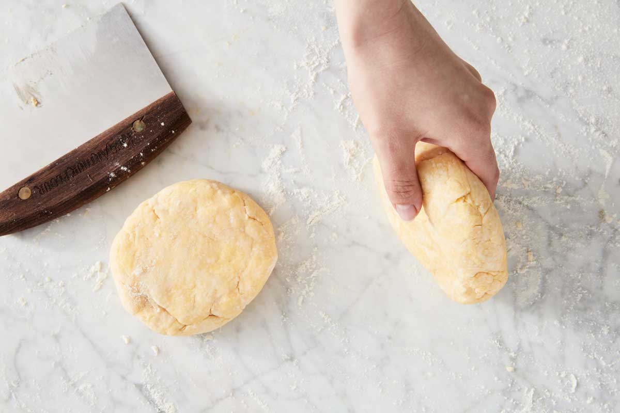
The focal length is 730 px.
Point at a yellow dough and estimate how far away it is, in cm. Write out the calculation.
Position in the image: (192, 257)
Edge pixels: (121, 300), (264, 213)
Apparent size = √((264 - 121)² + (300 - 213)²) = 167 px
Actual size ≈ 12.3 cm
Depth = focal length × actual size / apparent size = 730 × 12.3 / 167 = 53.8 cm
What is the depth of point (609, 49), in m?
0.563
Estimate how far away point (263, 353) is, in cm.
55.8
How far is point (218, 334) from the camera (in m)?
0.560
